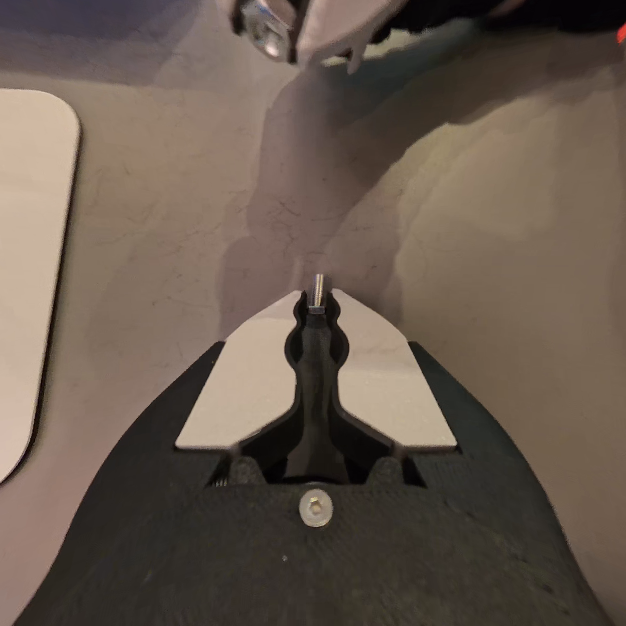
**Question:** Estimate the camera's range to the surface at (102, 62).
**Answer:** about 19 centimetres

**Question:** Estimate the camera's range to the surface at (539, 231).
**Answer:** about 18 centimetres

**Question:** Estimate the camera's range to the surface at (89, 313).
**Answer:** about 15 centimetres

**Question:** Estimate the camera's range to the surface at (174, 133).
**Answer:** about 18 centimetres

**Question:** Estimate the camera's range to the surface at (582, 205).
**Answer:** about 18 centimetres

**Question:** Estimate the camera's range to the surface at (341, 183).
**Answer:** about 18 centimetres

